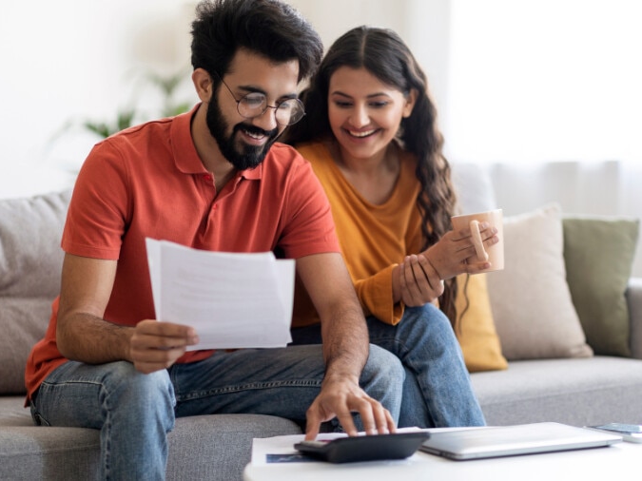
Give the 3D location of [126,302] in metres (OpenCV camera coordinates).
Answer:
(-0.35, 0.11, 1.72)

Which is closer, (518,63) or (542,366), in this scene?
(542,366)

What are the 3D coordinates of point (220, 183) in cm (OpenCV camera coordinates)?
(-20, -11, 183)

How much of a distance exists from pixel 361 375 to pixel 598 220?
53.1 inches

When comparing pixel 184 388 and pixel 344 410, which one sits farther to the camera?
pixel 184 388

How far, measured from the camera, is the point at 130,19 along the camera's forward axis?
4626mm

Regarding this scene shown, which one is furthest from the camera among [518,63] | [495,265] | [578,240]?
[518,63]

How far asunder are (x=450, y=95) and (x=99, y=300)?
2724 mm

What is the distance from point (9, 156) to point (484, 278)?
8.95 ft

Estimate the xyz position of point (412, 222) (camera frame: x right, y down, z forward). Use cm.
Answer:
(22, -4, 224)

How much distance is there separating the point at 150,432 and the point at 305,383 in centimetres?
38

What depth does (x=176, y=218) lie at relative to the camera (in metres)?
1.74

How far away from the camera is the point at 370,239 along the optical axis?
85.8 inches

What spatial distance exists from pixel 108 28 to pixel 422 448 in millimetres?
3678

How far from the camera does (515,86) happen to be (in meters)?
3.83

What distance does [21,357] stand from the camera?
2115 mm

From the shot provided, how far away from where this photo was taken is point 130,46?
15.2ft

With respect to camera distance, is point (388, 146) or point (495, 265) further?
point (388, 146)

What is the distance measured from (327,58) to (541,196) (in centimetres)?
181

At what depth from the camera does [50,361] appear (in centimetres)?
170

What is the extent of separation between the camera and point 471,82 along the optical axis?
3.98 meters

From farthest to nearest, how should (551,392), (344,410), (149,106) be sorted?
(149,106), (551,392), (344,410)

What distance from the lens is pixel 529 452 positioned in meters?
1.35
